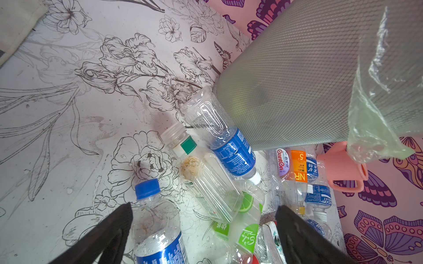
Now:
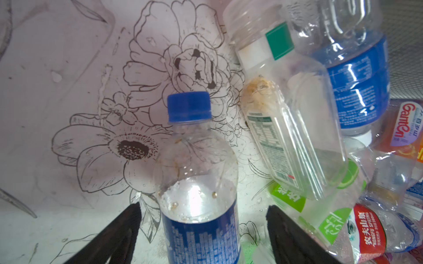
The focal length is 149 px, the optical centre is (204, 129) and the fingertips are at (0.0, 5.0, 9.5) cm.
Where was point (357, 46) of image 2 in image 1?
[227, 137]
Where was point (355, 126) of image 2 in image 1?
[244, 173]
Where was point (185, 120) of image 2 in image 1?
[145, 197]
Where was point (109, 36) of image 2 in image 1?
[100, 160]
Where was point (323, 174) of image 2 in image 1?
[227, 206]
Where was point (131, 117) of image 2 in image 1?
[113, 202]
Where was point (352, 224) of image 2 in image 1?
[278, 238]
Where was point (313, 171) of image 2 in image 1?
[221, 205]
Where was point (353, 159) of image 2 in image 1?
[247, 192]
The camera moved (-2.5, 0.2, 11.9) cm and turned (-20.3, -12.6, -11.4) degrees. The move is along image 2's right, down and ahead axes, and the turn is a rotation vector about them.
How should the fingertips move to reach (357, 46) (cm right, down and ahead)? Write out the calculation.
Same point in image 1: (227, 137)
Lens distortion: small
Without the rotation = (227, 137) rotated by (20.3, 12.6, 11.4) degrees = (267, 90)
Shift in x = 267 − 357 = -90 px
Pixels from centre = 267 − 204 = 63 px
Depth = (focal length × move right − pixels from centre × move ahead) / shift = (149 × (-2.5) − 63 × 11.9) / (-90) = (-372.5 − 749.7) / (-90) = -1122.2 / (-90) = 12.5 cm
Right of the camera ≈ 13.0 cm
Down from the camera ≈ -6.6 cm
From the fingertips = (right, down, depth) − fingertips = (13.0, -6.6, 12.5) − (0.0, 5.0, 9.5) = (13.0, -11.6, 3.0) cm
Between the fingers? no
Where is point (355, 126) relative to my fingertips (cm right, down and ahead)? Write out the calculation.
Same point in image 1: (244, 173)
Lens distortion: small
Without the rotation = (244, 173) rotated by (20.3, 12.6, 11.4) degrees = (274, 131)
Shift in x = 274 − 355 = -81 px
Pixels from centre = 274 − 204 = 70 px
Depth = (focal length × move right − pixels from centre × move ahead) / shift = (149 × (-2.5) − 70 × 11.9) / (-81) = (-372.5 − 833) / (-81) = -1205.5 / (-81) = 14.9 cm
Right of the camera = (x − centre x) × depth / focal length = (355 − 204) × 14.9 / 149 = 15.1 cm
Down from the camera = (y − centre y) × depth / focal length = (126 − 129) × 14.9 / 149 = -0.3 cm
From the fingertips = (right, down, depth) − fingertips = (15.1, -0.3, 14.9) − (0.0, 5.0, 9.5) = (15.1, -5.3, 5.4) cm
Between the fingers? no
